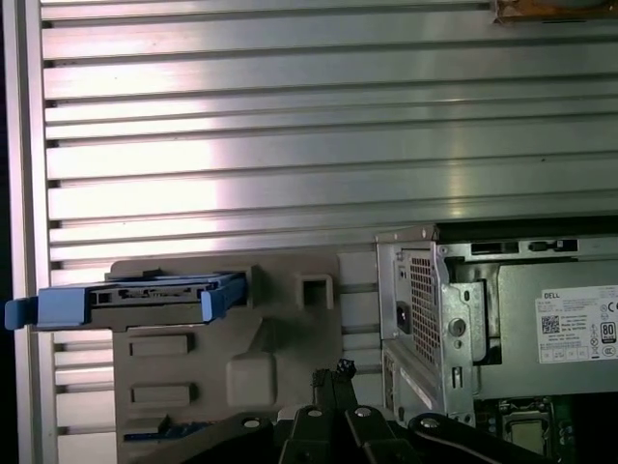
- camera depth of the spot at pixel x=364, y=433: 10.1 cm
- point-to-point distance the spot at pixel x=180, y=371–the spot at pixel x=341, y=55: 34.5 cm
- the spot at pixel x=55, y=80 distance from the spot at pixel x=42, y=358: 27.2 cm
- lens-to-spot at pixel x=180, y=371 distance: 35.9 cm
